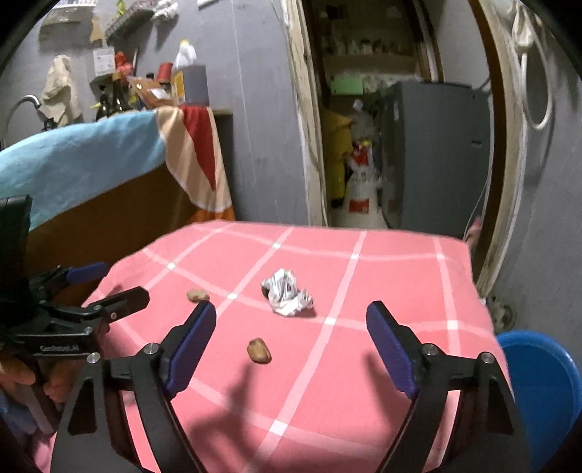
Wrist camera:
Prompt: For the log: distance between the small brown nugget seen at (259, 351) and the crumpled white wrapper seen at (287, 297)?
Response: The small brown nugget seen at (259, 351) and the crumpled white wrapper seen at (287, 297) sit about 6.5 cm from each other.

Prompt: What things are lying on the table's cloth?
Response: Two small brown lumps and a crumpled white wrapper.

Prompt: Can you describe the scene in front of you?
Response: I'm looking at a table covered with a pink cloth patterned with pale lines, with a few small items lying on it. Behind it is a grey wall with a doorway leading to a cluttered room, and a counter draped with cloth stands to the left. Part of a blue plastic tub shows at the right, and a hand is visible at the left edge.

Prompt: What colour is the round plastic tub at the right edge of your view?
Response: The tub is blue.

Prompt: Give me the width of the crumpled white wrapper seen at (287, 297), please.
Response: The span of the crumpled white wrapper seen at (287, 297) from edge to edge is 3.1 cm.

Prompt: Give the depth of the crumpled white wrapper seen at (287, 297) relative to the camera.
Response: The distance from the camera to the crumpled white wrapper seen at (287, 297) comes out to 20.6 cm.

